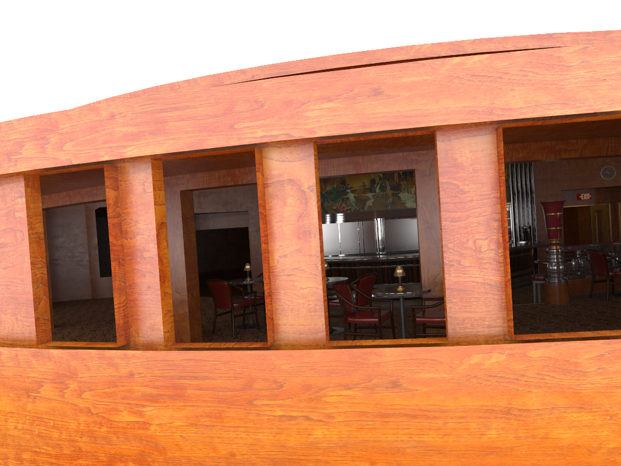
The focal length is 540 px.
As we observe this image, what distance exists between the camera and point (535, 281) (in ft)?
31.1

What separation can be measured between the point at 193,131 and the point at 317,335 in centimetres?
174

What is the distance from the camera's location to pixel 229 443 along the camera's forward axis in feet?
12.9

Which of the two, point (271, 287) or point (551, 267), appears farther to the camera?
point (551, 267)

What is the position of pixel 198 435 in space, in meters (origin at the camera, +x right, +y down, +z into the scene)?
(-0.83, 1.45, 3.98)

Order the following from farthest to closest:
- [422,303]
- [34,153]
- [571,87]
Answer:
1. [422,303]
2. [34,153]
3. [571,87]

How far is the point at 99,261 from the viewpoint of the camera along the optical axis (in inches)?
915

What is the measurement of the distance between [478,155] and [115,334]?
6.59m

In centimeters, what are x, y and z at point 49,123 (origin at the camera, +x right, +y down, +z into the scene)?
(-208, -93, 428)

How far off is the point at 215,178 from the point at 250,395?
3.62 metres

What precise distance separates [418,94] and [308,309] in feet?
5.56

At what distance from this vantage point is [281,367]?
380 centimetres

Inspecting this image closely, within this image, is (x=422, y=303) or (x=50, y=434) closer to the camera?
(x=50, y=434)

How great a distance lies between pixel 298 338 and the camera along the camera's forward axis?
3.99 m

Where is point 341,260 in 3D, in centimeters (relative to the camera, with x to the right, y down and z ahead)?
(76, 47, 1306)

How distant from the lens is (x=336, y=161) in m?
6.37

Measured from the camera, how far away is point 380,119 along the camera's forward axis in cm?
361

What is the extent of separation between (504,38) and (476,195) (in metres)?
3.32

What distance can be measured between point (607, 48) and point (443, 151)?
1189mm

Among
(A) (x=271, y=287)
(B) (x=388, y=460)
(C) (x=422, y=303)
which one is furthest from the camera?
(C) (x=422, y=303)

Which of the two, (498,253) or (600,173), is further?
(600,173)

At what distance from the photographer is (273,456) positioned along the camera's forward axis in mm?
3839

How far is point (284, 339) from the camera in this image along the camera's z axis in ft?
13.2
